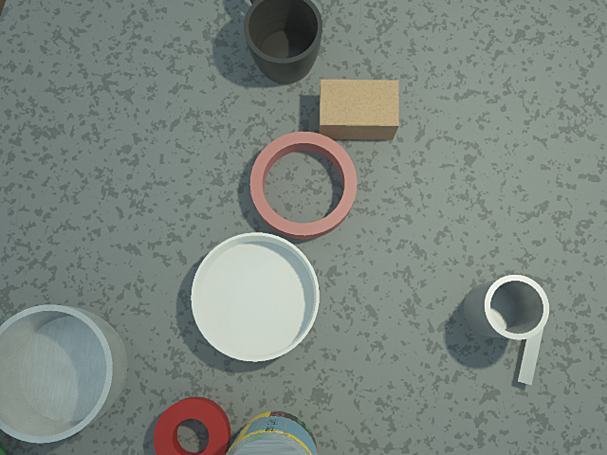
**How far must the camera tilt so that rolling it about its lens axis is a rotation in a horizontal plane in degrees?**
10

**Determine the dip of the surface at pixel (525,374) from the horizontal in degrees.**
0

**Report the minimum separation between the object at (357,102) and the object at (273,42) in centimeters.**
1.8

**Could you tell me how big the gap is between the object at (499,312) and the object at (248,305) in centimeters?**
13.3

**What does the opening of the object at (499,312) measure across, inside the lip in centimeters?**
4.3

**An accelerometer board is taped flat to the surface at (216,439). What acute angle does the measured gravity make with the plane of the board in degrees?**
90

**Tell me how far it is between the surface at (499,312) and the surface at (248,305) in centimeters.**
22.8

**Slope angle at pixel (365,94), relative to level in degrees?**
0

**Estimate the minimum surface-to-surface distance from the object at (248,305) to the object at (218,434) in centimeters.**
4.5

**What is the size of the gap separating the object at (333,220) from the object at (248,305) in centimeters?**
0.7

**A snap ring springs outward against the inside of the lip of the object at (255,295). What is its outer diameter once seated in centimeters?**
10.8

